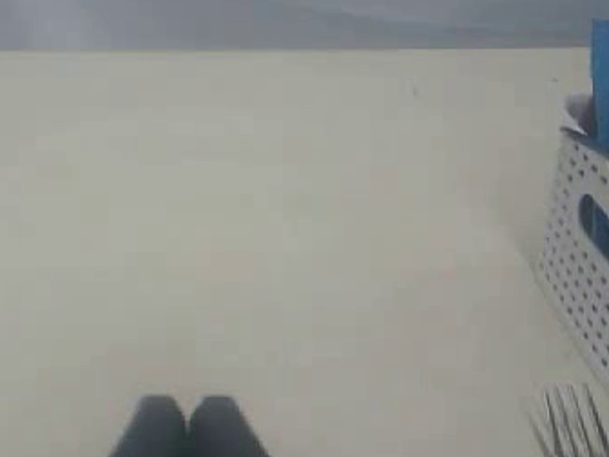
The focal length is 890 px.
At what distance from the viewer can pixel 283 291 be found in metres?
0.442

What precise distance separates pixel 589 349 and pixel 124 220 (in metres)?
0.239

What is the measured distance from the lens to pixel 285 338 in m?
0.412

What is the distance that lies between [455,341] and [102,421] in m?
0.168

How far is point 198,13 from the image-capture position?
78.6 centimetres

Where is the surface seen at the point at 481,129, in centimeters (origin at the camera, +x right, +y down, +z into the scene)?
(11.5, -6.5, 61.3)

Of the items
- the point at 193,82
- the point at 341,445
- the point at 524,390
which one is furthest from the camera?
the point at 193,82

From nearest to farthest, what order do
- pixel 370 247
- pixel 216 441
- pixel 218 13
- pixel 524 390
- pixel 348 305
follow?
pixel 216 441, pixel 524 390, pixel 348 305, pixel 370 247, pixel 218 13

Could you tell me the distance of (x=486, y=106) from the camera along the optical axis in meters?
0.647

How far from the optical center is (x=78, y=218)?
47.4 centimetres

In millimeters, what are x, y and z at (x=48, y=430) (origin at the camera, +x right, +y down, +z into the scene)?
(-102, 81, 347)

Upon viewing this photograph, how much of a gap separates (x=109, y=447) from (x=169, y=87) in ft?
1.095

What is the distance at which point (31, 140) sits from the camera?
0.539 m

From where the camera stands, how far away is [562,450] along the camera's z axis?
375 millimetres

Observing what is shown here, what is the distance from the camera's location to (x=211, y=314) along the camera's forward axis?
421 millimetres

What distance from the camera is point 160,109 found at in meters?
0.591

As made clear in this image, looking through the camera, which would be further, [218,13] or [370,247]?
[218,13]

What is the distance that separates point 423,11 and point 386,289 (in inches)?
17.61

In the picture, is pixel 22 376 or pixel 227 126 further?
pixel 227 126

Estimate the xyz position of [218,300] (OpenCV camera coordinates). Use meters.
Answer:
(-0.042, 0.035, 0.431)

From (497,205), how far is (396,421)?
19.6 centimetres

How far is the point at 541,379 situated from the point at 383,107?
26.9 cm

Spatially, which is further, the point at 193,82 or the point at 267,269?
the point at 193,82
